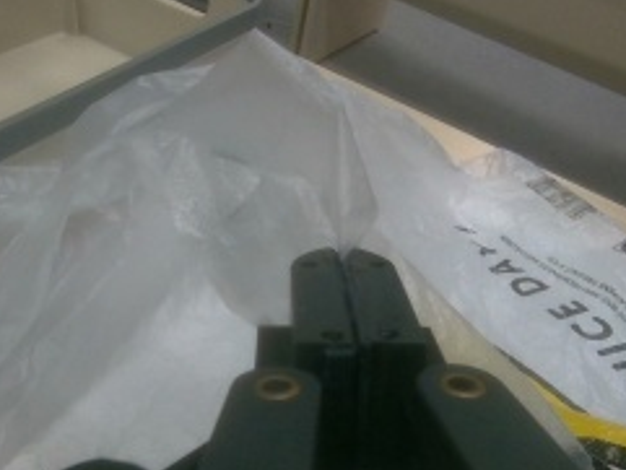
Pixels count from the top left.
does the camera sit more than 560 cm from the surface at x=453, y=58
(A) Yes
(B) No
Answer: B
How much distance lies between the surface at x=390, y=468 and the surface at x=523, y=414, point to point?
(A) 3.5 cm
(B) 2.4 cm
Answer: B
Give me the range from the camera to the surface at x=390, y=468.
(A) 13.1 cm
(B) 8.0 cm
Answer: B
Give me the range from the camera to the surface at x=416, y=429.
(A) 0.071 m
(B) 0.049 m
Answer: A
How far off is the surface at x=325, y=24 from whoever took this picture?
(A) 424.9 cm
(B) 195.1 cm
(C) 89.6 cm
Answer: B
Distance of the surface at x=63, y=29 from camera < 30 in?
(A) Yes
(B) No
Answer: A
